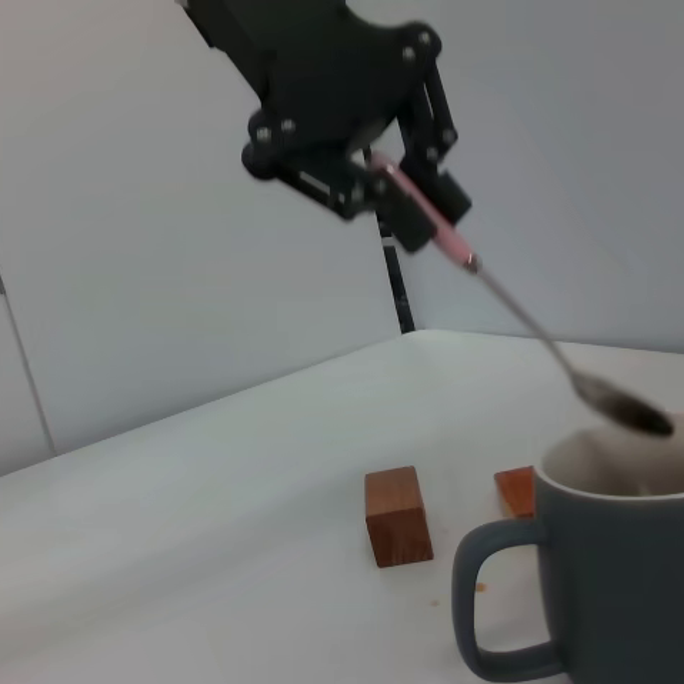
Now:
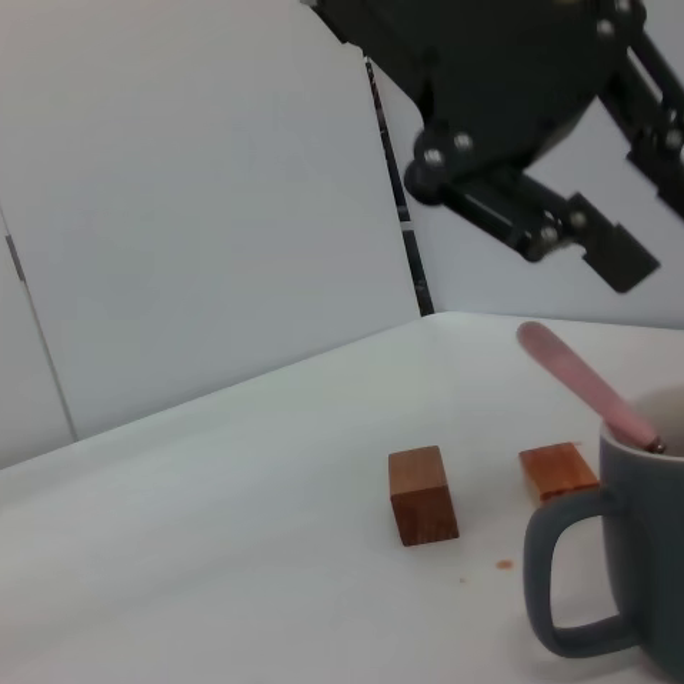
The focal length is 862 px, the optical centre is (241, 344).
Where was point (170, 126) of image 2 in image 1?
[154, 141]
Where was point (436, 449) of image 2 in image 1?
[412, 469]
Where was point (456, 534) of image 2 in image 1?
[430, 556]
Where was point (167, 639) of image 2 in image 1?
[139, 660]
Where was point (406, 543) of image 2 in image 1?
[380, 564]
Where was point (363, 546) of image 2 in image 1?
[338, 567]
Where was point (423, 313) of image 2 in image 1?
[404, 329]
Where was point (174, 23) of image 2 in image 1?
[159, 39]
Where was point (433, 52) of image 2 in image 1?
moved
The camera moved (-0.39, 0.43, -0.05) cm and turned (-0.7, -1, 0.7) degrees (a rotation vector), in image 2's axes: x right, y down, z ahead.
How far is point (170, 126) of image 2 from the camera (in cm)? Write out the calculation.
Match in image 1: (154, 141)
Lens distortion: small
Corrected for the turn = (154, 141) rotated by (0.7, 1, -0.7) degrees = (166, 131)
Parallax in y = 131 - 126 = 5 px, too small to triangulate
Depth ~ 85.1 cm
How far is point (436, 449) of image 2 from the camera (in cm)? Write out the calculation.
Match in image 1: (412, 469)
Lens distortion: small
Corrected for the turn = (412, 469) rotated by (0.7, 1, -0.7) degrees = (429, 457)
Parallax in y = 457 - 449 = 8 px, too small to triangulate
Depth ~ 49.2 cm
